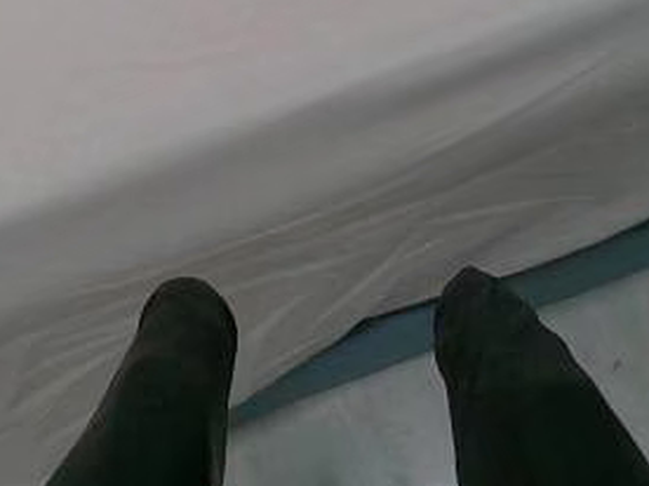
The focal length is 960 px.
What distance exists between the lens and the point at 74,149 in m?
0.313

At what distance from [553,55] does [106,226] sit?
0.545ft

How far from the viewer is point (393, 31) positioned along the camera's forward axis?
0.322 metres

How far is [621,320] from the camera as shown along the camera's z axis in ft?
2.385

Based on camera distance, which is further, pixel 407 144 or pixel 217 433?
pixel 407 144

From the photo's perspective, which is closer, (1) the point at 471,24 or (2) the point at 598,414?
(2) the point at 598,414

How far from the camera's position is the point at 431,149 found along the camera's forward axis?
347 mm

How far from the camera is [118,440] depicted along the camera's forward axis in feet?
0.245

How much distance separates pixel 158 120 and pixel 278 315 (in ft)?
0.437

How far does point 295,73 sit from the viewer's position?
1.042 ft

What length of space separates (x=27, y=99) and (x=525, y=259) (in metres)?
0.256

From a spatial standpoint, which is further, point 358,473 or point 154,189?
point 358,473

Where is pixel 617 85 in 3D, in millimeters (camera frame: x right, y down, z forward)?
(108, -58, 357)

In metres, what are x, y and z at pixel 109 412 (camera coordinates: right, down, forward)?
(-0.018, 0.014, 0.080)

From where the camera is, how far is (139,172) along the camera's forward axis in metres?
0.317

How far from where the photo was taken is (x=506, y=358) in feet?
0.281

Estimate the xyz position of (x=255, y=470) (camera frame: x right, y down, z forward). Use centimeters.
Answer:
(-4.9, 16.1, 69.7)

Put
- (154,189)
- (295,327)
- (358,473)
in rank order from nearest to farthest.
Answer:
(154,189) → (295,327) → (358,473)

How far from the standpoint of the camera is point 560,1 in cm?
32.9

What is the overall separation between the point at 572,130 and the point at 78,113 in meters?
0.186

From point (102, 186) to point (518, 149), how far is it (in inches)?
6.22

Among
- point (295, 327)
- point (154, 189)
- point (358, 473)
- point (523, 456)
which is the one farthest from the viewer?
point (358, 473)

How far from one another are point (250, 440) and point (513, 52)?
1.456 ft
